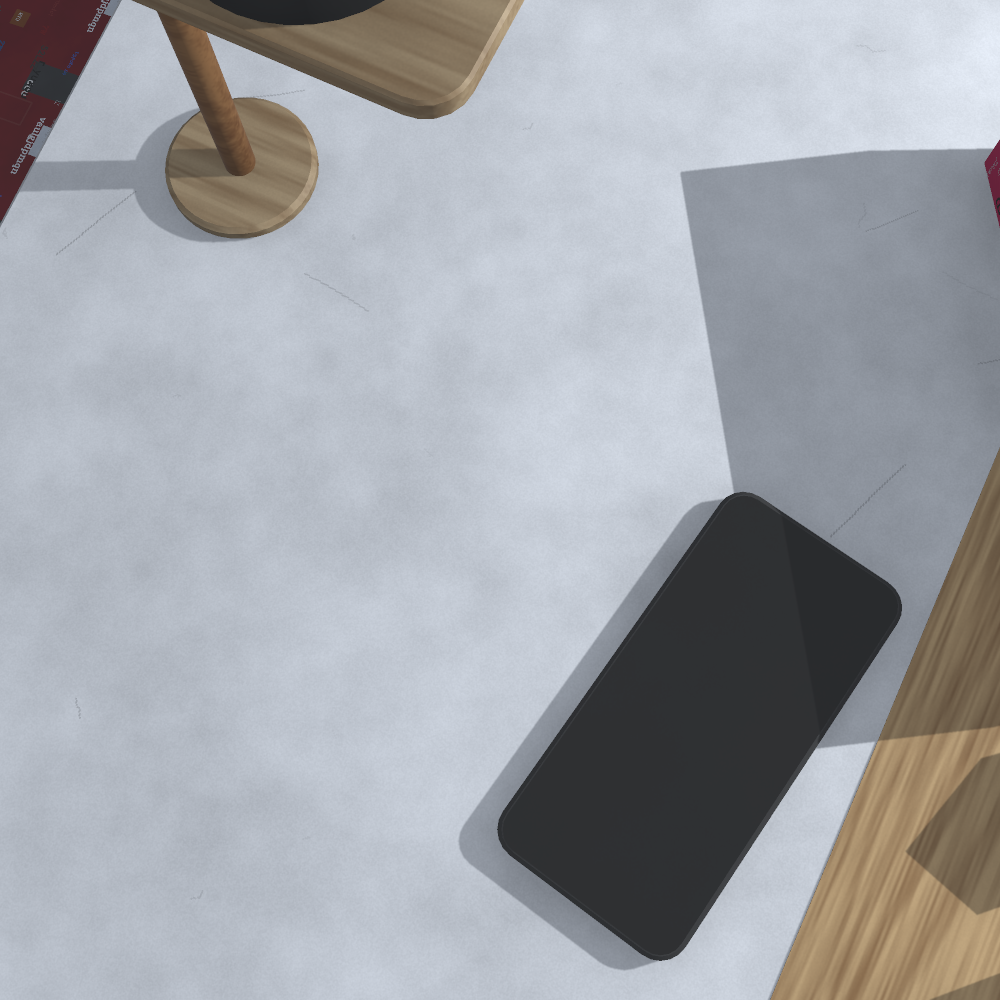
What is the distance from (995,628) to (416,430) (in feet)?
0.747

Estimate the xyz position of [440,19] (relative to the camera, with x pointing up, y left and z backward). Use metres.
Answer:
(0.121, 0.015, -0.325)

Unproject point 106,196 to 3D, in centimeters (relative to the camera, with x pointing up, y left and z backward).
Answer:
(12.4, 16.1, -52.8)

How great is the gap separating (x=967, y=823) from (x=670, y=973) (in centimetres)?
11.7

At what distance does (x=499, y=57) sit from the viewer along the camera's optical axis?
54.2 cm

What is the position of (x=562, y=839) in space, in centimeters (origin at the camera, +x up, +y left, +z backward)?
(-11.8, -2.2, -45.0)

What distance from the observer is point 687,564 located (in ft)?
1.559

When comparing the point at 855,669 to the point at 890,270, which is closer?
the point at 855,669

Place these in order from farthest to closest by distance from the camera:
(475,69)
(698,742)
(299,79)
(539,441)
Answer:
(299,79) > (539,441) > (698,742) > (475,69)

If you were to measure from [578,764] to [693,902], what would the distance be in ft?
0.199

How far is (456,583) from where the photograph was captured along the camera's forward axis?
48.3 cm

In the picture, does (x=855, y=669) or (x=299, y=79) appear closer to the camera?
(x=855, y=669)

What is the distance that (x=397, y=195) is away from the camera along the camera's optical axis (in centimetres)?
52.6

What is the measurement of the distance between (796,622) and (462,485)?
0.134 meters

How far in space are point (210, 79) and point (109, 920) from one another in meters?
0.298

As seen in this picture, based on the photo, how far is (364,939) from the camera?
45.1 cm

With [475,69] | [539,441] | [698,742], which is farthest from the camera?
[539,441]

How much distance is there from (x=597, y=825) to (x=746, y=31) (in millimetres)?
331

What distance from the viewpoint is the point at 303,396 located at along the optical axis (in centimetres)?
50.4

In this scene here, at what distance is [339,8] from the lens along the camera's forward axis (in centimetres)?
32.1

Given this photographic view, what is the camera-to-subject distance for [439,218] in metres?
0.523

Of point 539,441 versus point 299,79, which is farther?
point 299,79

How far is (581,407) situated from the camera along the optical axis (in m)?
0.501
